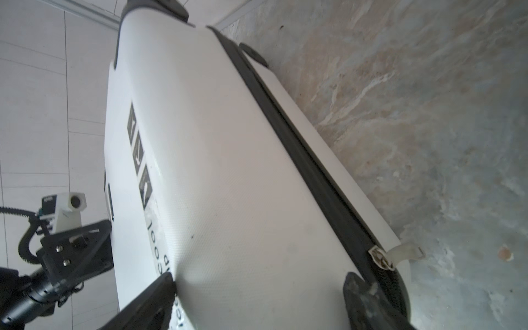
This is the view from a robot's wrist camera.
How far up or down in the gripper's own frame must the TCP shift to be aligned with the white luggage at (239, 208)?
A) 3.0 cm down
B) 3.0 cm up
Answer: B
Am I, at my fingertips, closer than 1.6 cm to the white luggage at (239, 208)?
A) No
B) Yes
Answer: A
